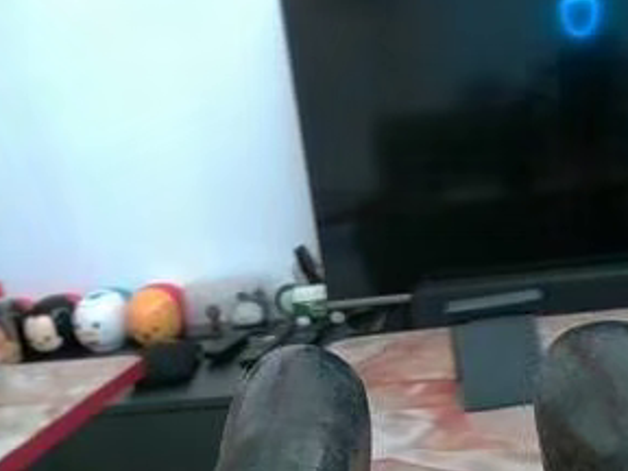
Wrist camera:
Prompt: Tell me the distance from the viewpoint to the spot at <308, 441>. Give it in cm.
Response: 8.0

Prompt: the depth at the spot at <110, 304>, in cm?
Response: 175.1

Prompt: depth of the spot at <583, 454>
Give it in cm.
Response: 7.9

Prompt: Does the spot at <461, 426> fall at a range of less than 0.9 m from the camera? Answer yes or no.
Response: yes

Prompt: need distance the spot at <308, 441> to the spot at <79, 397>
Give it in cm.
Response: 85.9

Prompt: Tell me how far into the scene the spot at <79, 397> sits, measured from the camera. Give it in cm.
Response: 89.4

